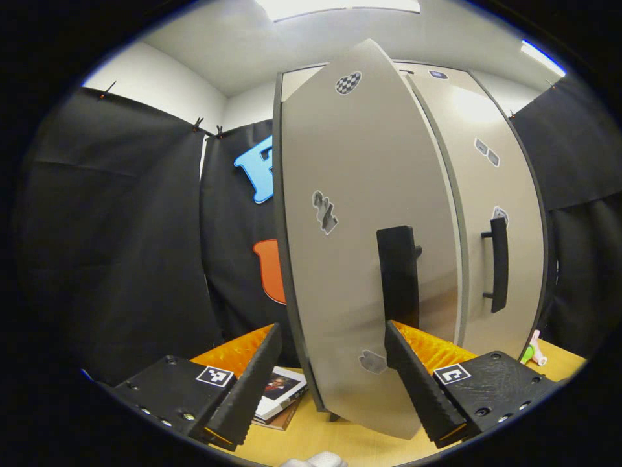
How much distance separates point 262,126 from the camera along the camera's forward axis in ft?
3.04

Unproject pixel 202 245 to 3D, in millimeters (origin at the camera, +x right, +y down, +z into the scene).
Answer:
(-558, 66, 958)

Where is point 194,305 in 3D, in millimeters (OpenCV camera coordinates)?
(-551, 368, 800)

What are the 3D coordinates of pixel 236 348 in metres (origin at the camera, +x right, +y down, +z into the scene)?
(-0.044, 0.071, 0.093)

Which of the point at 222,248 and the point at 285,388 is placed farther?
the point at 222,248

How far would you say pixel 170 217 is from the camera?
0.79m

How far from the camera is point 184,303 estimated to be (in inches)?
29.81

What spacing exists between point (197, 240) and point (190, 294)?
0.29 metres

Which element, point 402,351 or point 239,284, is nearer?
point 402,351

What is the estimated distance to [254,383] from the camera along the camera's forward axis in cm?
7.3

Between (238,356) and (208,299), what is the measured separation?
967 millimetres

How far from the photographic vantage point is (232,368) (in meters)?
0.07

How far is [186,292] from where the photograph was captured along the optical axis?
0.79 meters

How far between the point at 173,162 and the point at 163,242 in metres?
0.45

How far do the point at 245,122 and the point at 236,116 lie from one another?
164 millimetres

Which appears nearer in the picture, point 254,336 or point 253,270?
point 254,336

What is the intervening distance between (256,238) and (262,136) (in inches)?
22.57

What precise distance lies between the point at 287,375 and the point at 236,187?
0.93 metres

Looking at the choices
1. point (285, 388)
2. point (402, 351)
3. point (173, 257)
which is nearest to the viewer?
point (402, 351)

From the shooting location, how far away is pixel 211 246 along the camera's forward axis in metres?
0.94

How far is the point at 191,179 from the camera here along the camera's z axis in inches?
36.85

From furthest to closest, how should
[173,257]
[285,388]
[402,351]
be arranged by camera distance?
[173,257], [285,388], [402,351]

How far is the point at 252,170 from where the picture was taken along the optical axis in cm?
92.7
